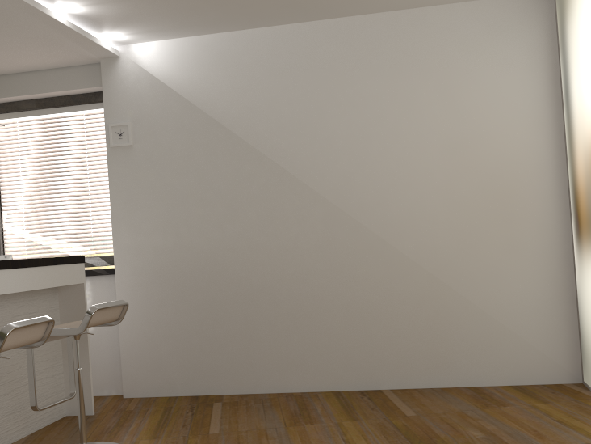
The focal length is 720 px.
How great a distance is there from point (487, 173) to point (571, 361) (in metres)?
1.44

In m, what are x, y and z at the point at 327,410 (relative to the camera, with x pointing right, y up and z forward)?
(0.21, -1.24, 4.70)

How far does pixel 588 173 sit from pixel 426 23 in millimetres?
1678

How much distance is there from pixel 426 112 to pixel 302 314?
68.4 inches

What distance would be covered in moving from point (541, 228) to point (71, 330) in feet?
10.6

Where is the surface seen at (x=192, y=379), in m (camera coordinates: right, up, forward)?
(-0.79, -1.21, 5.48)

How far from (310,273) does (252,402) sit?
3.36ft

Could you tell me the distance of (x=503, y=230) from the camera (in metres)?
5.09

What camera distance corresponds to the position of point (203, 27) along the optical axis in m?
5.32

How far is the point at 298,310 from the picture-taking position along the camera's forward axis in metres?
5.35

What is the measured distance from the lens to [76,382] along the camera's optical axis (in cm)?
406

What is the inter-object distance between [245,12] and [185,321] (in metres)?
2.33

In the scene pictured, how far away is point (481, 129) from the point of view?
5.13 metres

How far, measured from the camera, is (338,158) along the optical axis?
5314 mm

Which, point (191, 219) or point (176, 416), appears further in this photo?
point (191, 219)

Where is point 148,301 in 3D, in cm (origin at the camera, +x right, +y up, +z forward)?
(-114, -62, 556)

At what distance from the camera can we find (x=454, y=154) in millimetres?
5165

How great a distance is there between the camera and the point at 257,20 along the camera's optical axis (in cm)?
526

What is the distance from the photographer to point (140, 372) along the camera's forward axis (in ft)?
18.2

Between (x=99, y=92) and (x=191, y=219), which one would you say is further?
(x=99, y=92)

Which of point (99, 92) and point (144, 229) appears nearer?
point (144, 229)

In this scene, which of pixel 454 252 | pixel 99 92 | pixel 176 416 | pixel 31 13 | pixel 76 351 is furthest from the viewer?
pixel 99 92

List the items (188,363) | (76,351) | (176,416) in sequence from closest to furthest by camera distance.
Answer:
1. (76,351)
2. (176,416)
3. (188,363)
